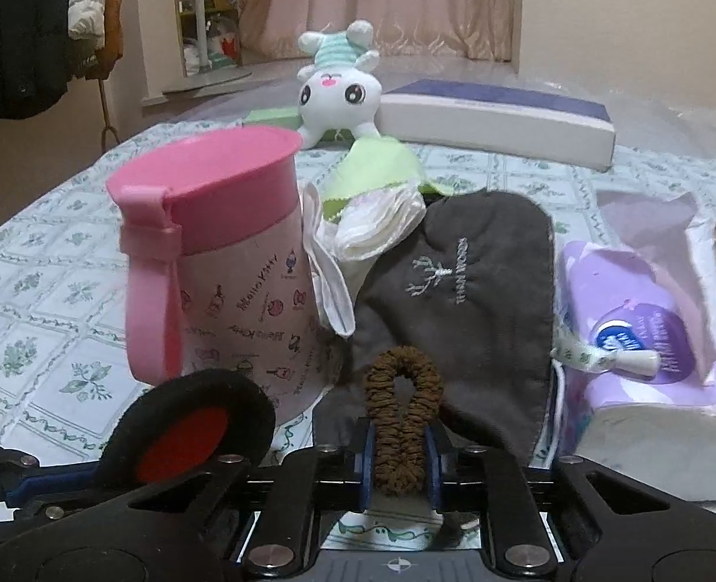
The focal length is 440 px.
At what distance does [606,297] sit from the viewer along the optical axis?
17.8 centimetres

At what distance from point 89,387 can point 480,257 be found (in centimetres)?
25.7

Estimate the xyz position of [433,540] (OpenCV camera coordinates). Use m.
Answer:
(0.029, 0.102, 0.157)

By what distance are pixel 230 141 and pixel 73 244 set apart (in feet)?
1.17

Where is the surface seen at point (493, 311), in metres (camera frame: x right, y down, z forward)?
(0.061, 0.009, 0.192)

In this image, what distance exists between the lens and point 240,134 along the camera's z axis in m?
0.20

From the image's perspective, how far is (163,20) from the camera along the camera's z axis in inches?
60.24

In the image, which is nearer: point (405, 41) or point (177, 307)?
point (177, 307)

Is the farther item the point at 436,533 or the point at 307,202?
the point at 307,202

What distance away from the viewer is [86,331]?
0.30 metres

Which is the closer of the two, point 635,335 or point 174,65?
point 635,335

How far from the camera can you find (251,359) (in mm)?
198

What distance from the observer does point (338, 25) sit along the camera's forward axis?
1944mm

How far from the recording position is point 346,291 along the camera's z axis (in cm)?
19.9

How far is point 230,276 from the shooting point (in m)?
0.17

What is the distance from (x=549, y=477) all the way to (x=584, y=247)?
177 millimetres

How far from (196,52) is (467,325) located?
2064 mm

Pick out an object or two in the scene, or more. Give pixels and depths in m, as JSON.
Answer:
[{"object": "pink cup", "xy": [235, 271], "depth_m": 0.174}, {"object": "plush rabbit", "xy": [341, 84], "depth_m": 0.553}, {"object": "flat box", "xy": [499, 124], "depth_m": 0.539}, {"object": "bed", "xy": [49, 329], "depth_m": 0.304}, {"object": "dark eye mask", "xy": [470, 300], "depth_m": 0.200}, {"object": "tissue pack", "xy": [663, 389], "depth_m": 0.129}]
